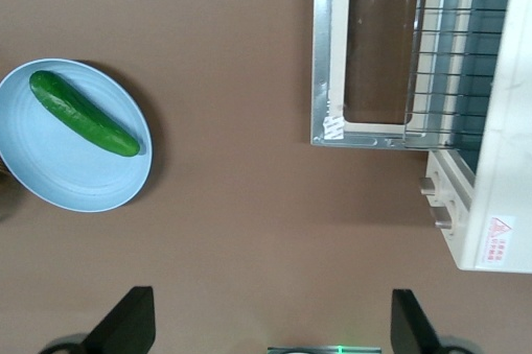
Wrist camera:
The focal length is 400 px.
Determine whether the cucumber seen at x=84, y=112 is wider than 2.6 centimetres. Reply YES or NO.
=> YES
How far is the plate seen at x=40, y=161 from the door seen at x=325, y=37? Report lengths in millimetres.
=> 450
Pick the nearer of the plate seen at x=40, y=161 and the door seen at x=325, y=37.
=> door
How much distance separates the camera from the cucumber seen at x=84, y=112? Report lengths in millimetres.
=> 524
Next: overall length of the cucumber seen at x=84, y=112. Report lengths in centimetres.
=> 15.8
